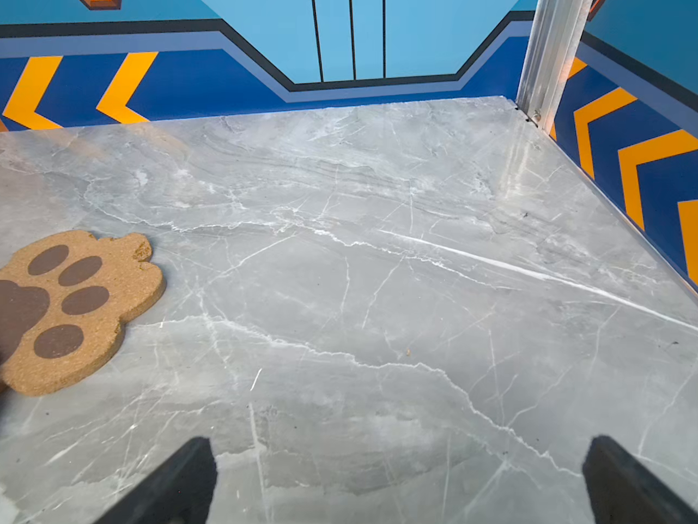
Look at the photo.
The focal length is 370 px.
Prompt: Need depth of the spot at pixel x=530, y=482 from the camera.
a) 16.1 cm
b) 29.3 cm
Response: a

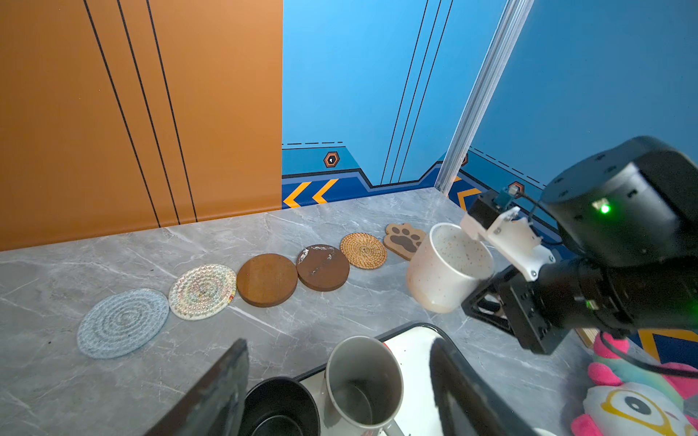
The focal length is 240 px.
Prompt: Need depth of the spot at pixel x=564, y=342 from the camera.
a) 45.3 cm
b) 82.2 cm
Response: a

